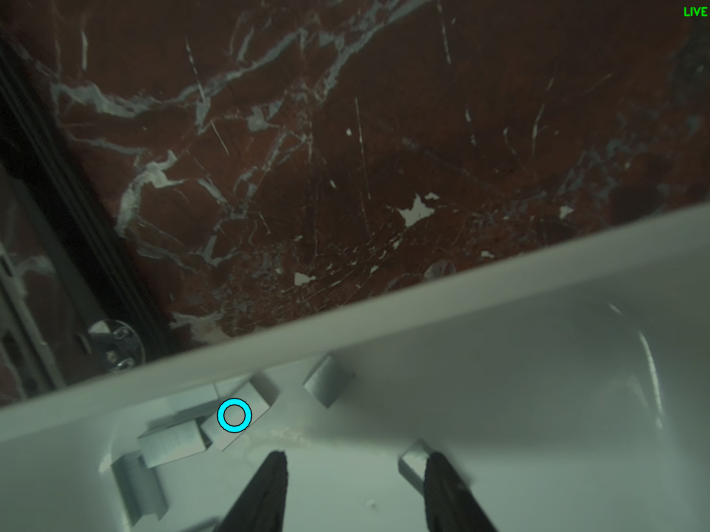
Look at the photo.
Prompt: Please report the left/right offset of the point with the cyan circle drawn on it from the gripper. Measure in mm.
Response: Left by 43 millimeters

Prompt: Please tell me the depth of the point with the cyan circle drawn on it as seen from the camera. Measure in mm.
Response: 121 millimeters

